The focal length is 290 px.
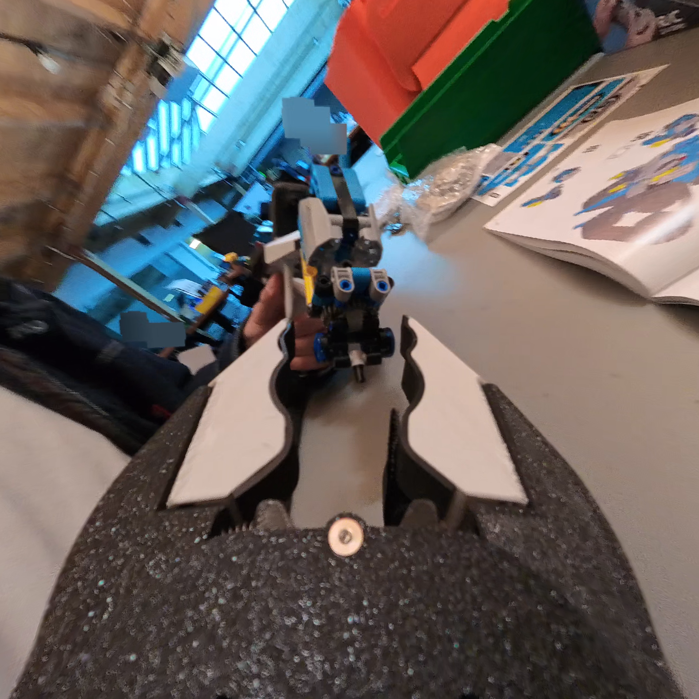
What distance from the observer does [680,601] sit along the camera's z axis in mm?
91

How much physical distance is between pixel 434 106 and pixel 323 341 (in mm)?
427

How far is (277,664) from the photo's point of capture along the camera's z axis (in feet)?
0.127

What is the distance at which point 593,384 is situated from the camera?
0.476 ft

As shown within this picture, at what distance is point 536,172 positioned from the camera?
0.304m

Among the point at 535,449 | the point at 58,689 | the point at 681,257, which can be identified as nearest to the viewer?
the point at 58,689

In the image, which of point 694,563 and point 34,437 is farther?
point 34,437

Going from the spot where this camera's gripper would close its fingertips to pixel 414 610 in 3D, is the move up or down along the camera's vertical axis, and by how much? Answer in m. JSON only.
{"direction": "down", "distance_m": 0.054}

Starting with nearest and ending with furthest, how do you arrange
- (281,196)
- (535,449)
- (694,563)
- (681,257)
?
(535,449)
(694,563)
(681,257)
(281,196)

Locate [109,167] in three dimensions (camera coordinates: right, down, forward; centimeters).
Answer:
(-369.1, -279.1, 450.2)

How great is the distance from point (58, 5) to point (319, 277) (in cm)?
462.6

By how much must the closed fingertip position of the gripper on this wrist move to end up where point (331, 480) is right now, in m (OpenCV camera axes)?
(-0.014, 0.119, 0.081)

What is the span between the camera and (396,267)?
0.402 m

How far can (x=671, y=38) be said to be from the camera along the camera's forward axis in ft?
0.922

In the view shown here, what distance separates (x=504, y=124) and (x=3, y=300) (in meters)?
0.630

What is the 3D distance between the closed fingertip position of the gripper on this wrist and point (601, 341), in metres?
0.135

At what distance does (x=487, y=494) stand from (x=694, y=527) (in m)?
0.097

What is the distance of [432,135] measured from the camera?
41.2cm

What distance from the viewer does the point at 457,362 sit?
0.101 meters

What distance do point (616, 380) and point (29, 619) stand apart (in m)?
0.356

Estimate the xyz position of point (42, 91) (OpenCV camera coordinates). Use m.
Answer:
(-3.528, -2.964, 3.365)

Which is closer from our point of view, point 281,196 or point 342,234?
point 342,234

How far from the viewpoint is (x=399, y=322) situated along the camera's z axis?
30.8 cm

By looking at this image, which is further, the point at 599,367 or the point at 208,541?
the point at 599,367

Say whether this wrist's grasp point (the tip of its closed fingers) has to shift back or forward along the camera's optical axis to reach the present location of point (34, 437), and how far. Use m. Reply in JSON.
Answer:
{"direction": "forward", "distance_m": 0.089}

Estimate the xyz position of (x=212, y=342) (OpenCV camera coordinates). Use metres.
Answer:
(-2.006, -0.099, 4.291)

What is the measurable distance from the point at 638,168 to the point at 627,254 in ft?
0.261
